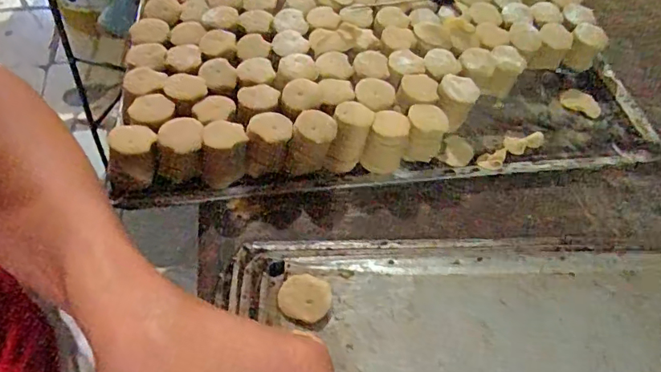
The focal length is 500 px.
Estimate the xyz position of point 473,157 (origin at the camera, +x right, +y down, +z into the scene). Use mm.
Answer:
(116, -24, 399)

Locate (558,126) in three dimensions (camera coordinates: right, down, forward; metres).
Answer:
(0.206, -0.054, 0.439)

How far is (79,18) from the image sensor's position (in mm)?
1520

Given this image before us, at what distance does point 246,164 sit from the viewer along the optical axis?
367 millimetres

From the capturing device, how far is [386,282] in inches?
12.82

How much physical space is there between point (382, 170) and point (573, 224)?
0.149 m

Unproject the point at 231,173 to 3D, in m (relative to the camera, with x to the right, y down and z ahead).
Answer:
(-0.072, -0.010, 0.367)

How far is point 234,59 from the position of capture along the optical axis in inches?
16.29

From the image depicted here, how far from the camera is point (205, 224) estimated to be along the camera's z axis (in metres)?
0.363

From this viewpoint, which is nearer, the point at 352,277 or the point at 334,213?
the point at 352,277

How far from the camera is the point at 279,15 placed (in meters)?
0.445

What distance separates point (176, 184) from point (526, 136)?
0.942 feet

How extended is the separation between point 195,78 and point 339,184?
0.471ft

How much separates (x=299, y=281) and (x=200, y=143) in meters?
0.124

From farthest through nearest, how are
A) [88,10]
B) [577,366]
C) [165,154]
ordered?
[88,10]
[165,154]
[577,366]

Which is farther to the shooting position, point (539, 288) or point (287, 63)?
point (287, 63)

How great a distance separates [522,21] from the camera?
0.464m

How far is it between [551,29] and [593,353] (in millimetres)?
300

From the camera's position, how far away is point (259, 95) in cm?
38.8

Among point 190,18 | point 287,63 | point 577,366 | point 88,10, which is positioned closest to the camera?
point 577,366

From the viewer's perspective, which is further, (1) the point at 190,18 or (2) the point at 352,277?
(1) the point at 190,18

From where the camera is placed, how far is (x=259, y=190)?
376 millimetres

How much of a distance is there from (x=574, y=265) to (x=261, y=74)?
0.899 ft
